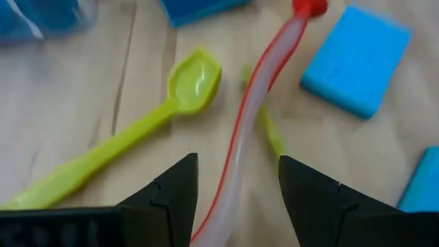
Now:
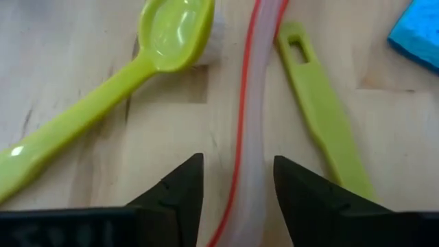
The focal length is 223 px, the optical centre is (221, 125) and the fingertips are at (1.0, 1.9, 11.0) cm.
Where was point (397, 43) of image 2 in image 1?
[306, 86]
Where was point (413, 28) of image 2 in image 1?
[312, 76]
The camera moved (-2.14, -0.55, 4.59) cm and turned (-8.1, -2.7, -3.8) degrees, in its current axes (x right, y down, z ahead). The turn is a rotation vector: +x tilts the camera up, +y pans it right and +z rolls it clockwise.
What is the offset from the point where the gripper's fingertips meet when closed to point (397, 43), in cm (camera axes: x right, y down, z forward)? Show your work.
In image 1: (306, 86)
Lens distortion: small
With the camera's turn undone = (306, 86) rotated by (8.1, 2.7, 3.8) degrees = (325, 58)
Shift in x = 325 - 397 = -72 px
Pixels from centre = 325 - 221 = 104 px
Depth = (focal length × move right - pixels from centre × move ahead) / shift = (223 × (-2.14) - 104 × 4.59) / (-72) = (-477.22 - 477.36) / (-72) = -954.58 / (-72) = 13.3 cm
Right of the camera ≈ 10.7 cm
Down from the camera ≈ -5.0 cm
Offset = (right, down, depth) - fingertips = (10.7, -5.0, 13.3) - (1.0, 1.9, 11.0) = (9.7, -6.9, 2.3) cm
Would the fingertips close on that exact spot? no
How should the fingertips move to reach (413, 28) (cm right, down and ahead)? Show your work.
In image 1: (312, 76)
Lens distortion: small
With the camera's turn undone = (312, 76) rotated by (8.1, 2.7, 3.8) degrees = (333, 47)
Shift in x = 333 - 413 = -80 px
Pixels from centre = 333 - 221 = 112 px
Depth = (focal length × move right - pixels from centre × move ahead) / shift = (223 × (-2.14) - 112 × 4.59) / (-80) = (-477.22 - 514.08) / (-80) = -991.3 / (-80) = 12.4 cm
Right of the camera ≈ 10.8 cm
Down from the camera ≈ -5.5 cm
Offset = (right, down, depth) - fingertips = (10.8, -5.5, 12.4) - (1.0, 1.9, 11.0) = (9.8, -7.4, 1.4) cm
Would the fingertips close on that exact spot? no
